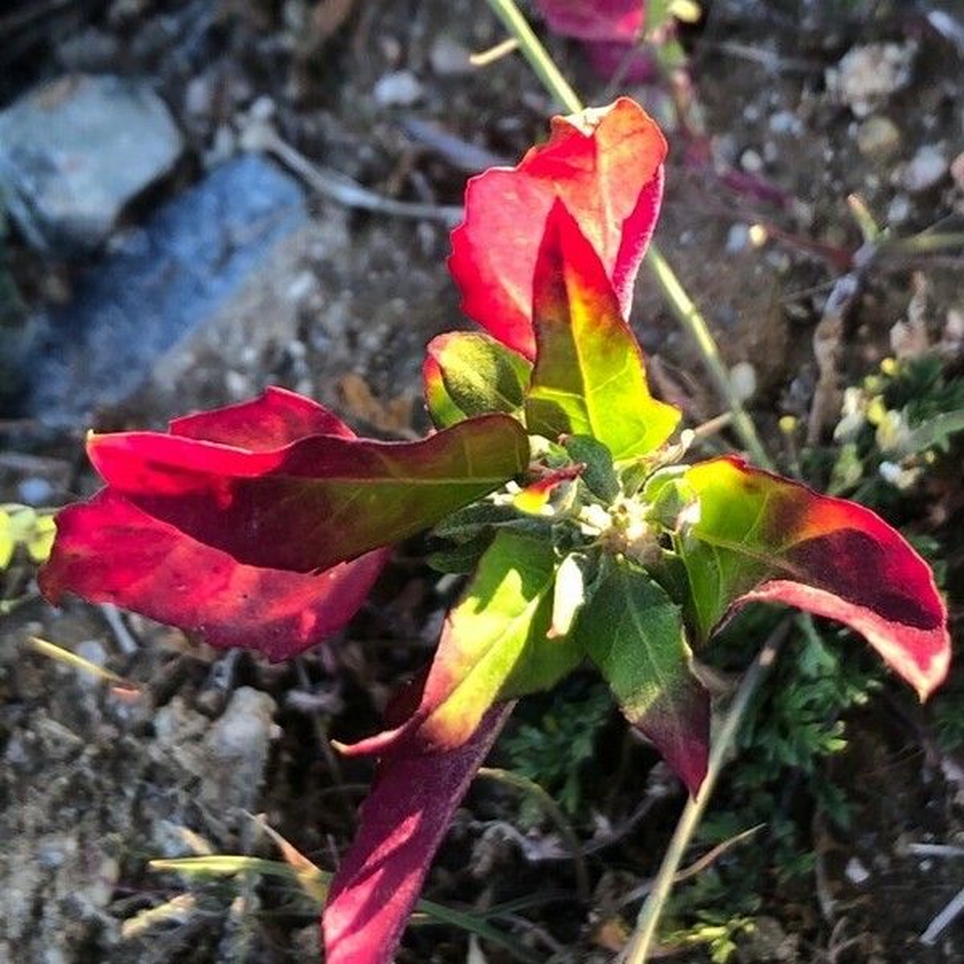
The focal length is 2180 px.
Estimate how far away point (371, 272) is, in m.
0.29
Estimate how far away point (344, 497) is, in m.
0.21
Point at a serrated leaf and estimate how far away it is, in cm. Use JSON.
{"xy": [310, 489], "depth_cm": 20.3}
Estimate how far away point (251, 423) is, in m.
0.21
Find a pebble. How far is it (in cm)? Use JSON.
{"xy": [161, 290], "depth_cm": 29.3}
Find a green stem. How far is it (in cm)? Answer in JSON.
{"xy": [706, 351], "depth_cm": 25.3}
